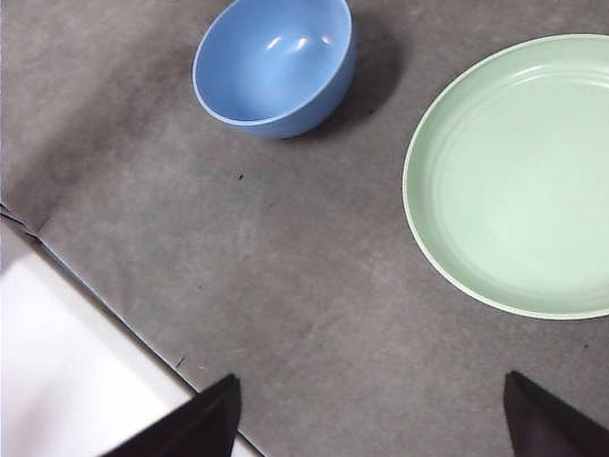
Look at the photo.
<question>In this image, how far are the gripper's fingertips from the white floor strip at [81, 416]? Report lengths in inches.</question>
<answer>14.7 in</answer>
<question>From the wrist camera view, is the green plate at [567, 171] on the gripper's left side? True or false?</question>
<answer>false</answer>
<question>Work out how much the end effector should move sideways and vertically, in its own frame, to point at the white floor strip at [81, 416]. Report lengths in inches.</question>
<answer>9.0 in to the left and 7.2 in down</answer>
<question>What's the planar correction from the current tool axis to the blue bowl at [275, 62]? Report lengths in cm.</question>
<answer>8.7 cm to the left and 7.6 cm up</answer>
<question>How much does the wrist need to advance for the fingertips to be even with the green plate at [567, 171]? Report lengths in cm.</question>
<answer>24.4 cm</answer>
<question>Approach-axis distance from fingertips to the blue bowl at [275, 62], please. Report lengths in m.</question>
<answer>0.390 m</answer>
